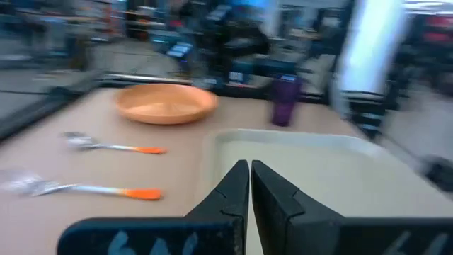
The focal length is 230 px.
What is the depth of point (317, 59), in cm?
72.7
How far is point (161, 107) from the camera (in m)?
0.587
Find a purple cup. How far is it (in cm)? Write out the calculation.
Position in the image: (287, 84)
Edges: (277, 124), (288, 75)
Span in pixels = √((288 - 277)² + (124 - 75)²) = 50 px
Real span ≈ 11.6 cm
Depth = focal length · real span / span in pixels = 230 · 11.6 / 50 = 53.4 cm
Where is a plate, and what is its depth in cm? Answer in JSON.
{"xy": [158, 103], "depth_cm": 60.5}
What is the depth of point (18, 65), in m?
3.513
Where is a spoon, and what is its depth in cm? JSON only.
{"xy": [81, 141], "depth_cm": 40.7}
